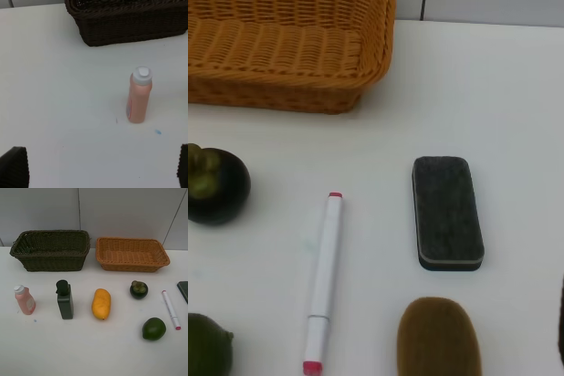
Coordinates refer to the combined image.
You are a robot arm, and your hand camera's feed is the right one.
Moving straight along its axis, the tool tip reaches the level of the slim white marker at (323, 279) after 25 cm.
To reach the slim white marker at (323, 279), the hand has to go left.
